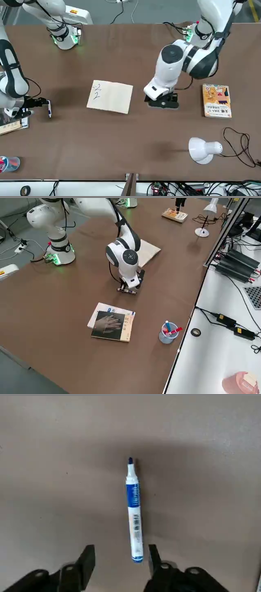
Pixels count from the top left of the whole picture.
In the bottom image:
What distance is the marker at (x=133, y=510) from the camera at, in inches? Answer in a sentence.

The z-distance from the camera to the marker at (x=133, y=510) is 7.5 in.

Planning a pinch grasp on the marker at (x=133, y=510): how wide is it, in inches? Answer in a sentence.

The true width of the marker at (x=133, y=510) is 0.6 in.

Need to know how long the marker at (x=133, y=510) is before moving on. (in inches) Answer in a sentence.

A ruler laid along the marker at (x=133, y=510) would read about 5.4 in.

